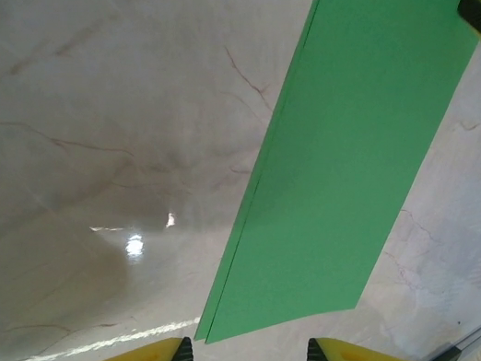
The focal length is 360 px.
Estimate the distance from the fingertips to the green sheet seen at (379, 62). In inches, please. Answer in JSON. Answer: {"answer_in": 4}
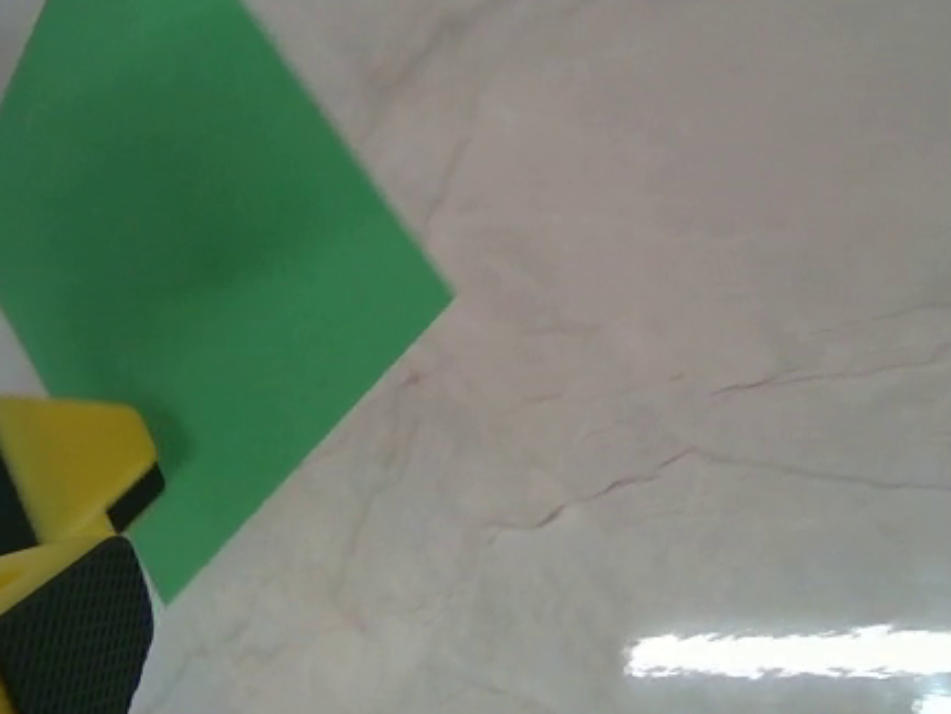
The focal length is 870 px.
Estimate the distance from the fingertips to the green paper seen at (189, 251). In inches, please. Answer in JSON. Answer: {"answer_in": 9}
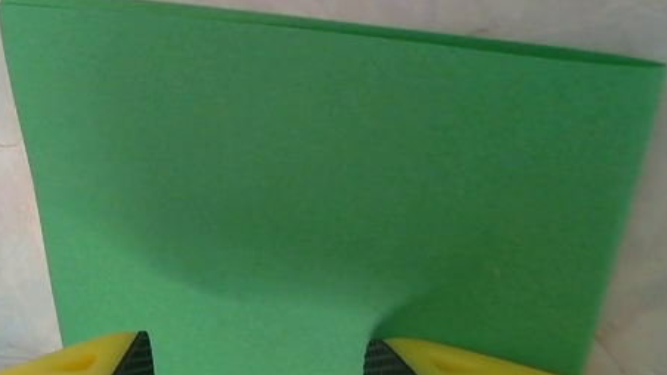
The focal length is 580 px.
Estimate the distance from the fingertips to the green sheet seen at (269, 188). In inches, please. Answer in JSON. Answer: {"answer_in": 1}
